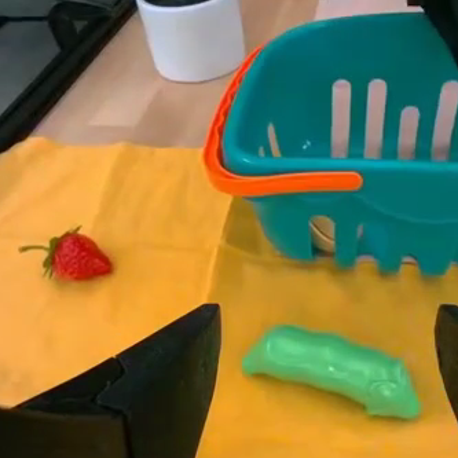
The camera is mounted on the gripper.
After a quarter turn counterclockwise, is the green pod near (330,372) above or below the strawberry near (77,253)?
Answer: above
On the horizontal interval spanning the centers of the strawberry near (77,253) and the green pod near (330,372), which end, left or right, is the green pod near (330,372) at?
Answer: right
